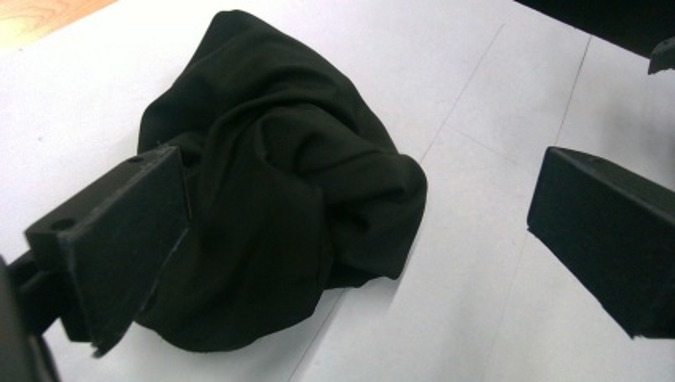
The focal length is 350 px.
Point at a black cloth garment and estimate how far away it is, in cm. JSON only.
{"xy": [308, 190], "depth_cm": 14.4}
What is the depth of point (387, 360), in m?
0.192
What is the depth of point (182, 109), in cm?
20.5
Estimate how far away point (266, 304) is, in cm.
15.2
